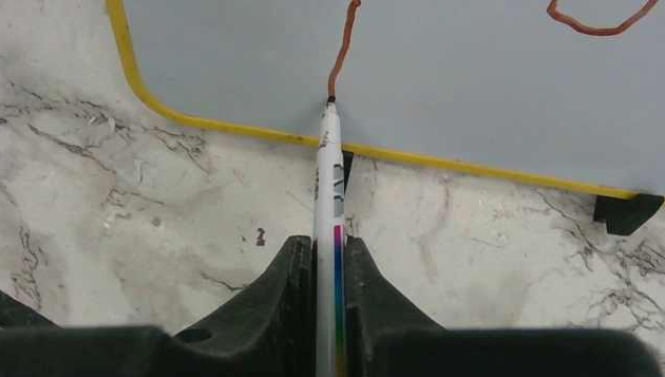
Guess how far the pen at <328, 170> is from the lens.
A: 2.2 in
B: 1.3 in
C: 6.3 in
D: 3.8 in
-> C
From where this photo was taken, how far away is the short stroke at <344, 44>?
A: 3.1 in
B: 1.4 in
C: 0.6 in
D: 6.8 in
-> D
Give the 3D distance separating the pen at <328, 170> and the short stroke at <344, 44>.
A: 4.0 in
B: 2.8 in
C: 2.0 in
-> C
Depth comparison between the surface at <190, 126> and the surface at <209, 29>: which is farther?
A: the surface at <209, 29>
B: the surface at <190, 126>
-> B
